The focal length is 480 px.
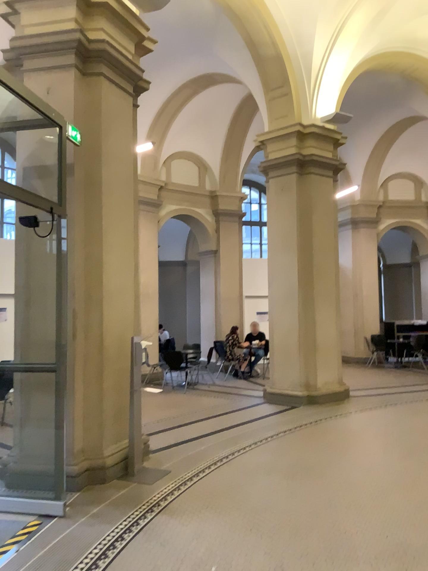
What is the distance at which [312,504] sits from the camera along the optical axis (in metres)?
3.84

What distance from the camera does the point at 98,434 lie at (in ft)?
15.1

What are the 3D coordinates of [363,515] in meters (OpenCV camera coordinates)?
(1.14, 1.77, 3.65)

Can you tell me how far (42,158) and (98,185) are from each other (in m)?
0.58

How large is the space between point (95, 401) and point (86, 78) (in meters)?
3.18

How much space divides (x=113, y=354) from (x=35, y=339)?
0.77 meters

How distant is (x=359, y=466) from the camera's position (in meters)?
4.67

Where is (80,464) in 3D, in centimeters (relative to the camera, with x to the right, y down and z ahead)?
(-124, 166, 440)

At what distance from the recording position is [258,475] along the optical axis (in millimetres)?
4488

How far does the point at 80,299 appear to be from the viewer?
15.1 feet

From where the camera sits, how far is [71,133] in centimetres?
446

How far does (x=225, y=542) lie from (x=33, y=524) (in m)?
1.48

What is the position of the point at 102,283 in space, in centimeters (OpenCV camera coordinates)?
(-113, -1, 479)

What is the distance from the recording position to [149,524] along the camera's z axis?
355 cm

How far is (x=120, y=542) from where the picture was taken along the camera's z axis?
129 inches

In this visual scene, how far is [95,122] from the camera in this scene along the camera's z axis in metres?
4.84

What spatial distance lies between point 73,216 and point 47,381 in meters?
1.58
